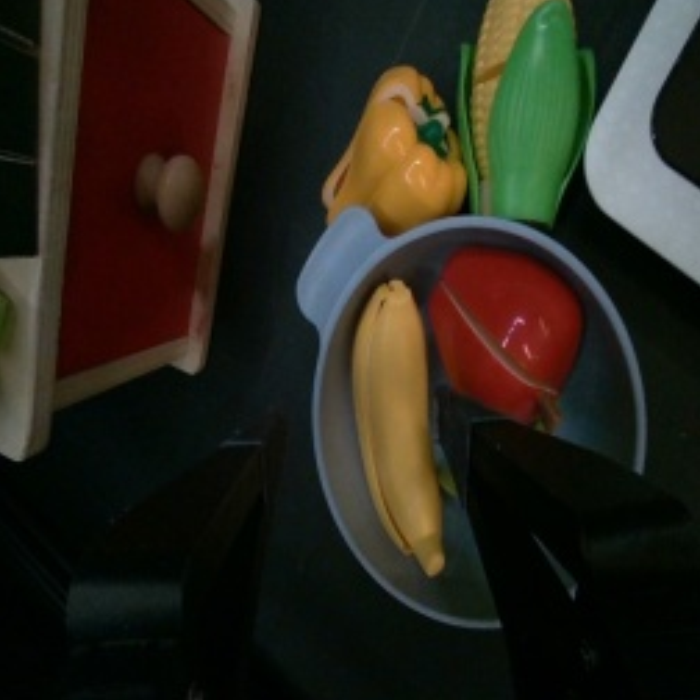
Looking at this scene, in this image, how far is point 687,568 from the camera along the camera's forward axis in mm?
72

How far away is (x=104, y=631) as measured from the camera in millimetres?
69

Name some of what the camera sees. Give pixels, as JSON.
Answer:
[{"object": "yellow pepper", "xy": [398, 159]}, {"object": "tomato", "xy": [515, 329]}, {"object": "grey bowl", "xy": [615, 437]}, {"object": "banana", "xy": [398, 409]}]

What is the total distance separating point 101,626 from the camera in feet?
0.23

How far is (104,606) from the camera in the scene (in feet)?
0.23

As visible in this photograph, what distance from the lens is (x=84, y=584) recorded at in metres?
0.07

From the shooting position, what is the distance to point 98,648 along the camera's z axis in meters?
0.07
